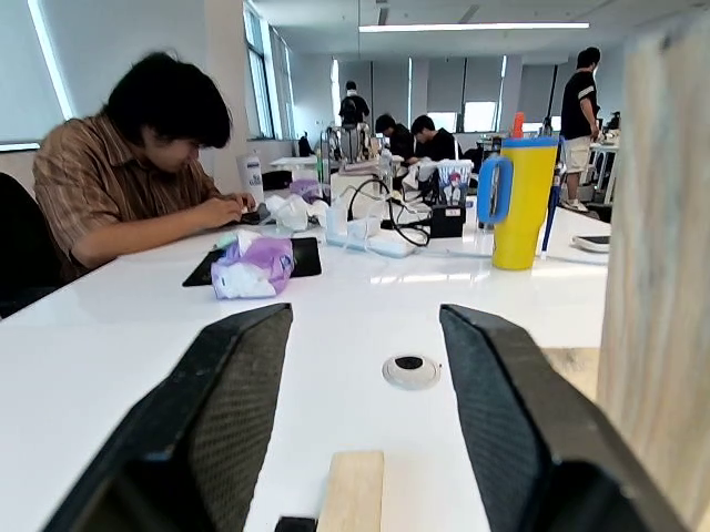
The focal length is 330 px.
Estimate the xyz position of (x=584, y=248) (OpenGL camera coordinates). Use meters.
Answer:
(0.443, 0.079, -0.671)

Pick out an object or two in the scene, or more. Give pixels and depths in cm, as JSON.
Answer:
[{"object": "grommet", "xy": [409, 371], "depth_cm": 33.8}]

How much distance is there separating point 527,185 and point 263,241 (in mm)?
432

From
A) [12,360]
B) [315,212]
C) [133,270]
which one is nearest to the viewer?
[12,360]

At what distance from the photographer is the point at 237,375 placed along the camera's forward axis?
0.215ft

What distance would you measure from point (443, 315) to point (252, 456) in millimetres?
60

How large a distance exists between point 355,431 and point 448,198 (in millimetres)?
730

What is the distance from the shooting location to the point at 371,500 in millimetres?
200

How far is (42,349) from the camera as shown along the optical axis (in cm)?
40.6

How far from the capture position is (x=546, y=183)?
53.2 centimetres

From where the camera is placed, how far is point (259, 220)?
1.009m

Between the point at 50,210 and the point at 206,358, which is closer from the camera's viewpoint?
the point at 206,358

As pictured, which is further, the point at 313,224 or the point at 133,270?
the point at 313,224

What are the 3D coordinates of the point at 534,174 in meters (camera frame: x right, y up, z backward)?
(0.269, 0.178, -0.524)

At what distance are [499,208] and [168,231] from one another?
29.18 inches

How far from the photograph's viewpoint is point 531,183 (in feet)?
1.738

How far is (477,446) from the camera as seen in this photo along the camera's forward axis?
0.071 meters

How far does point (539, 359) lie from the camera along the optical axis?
0.062 metres
